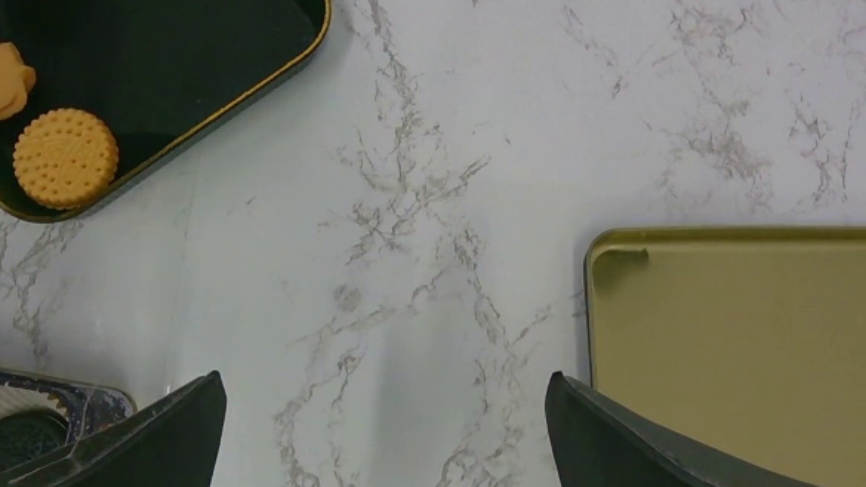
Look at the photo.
**Question:** If air were blown at the orange cookie at pixel (64, 154) from the photo's middle outward, which way would the orange cookie at pixel (64, 154) be pushed, right or left? Format: JSON
**Answer:** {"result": "left"}

**Question:** Which image direction, right or left, takes a centred tool away from the orange cookie at pixel (64, 154)? Format: JSON
**Answer:** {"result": "right"}

